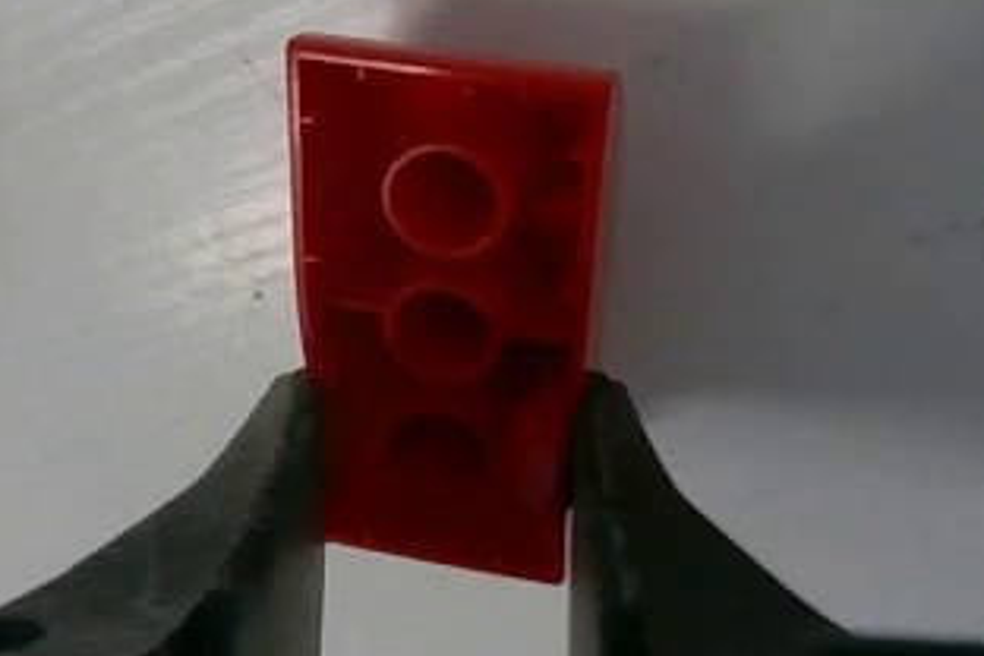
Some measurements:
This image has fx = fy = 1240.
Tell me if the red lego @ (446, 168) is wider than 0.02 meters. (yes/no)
yes

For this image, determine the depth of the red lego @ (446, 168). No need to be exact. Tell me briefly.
0.12 meters from the camera.

